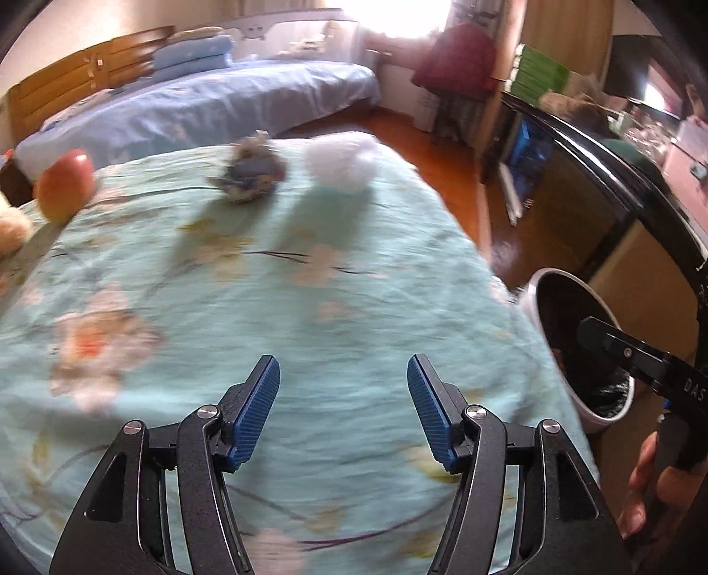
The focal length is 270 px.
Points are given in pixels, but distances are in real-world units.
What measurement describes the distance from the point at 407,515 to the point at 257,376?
3.82 inches

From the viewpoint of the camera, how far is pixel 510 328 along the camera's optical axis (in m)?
0.17

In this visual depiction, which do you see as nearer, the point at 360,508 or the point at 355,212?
the point at 360,508

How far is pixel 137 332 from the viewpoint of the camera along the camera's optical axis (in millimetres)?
135

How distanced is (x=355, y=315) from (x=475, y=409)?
9.9 cm

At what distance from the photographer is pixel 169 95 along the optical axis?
1.379ft

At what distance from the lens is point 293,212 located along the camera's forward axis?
22.3cm

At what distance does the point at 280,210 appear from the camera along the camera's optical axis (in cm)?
22.3

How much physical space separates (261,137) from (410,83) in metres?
2.49

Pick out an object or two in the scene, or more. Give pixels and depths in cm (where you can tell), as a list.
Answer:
- apple (67, 184)
- white foam net (341, 162)
- crumpled dark wrapper (250, 173): 21.5 cm
- black-edged desk (620, 186)
- blue bed (199, 106): 47.0 cm
- teal floral cloth (275, 310): 16.0 cm

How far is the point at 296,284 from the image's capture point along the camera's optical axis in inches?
6.86

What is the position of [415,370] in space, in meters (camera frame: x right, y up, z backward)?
(0.030, -0.032, -0.106)

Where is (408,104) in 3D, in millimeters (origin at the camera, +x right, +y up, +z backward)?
(622, 1724, -2032)

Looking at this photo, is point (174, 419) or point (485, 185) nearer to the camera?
point (174, 419)

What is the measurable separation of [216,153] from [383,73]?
2485 millimetres

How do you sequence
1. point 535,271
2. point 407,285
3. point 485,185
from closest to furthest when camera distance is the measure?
point 407,285 < point 535,271 < point 485,185

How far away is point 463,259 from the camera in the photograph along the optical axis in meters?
0.21

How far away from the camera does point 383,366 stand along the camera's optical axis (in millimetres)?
145
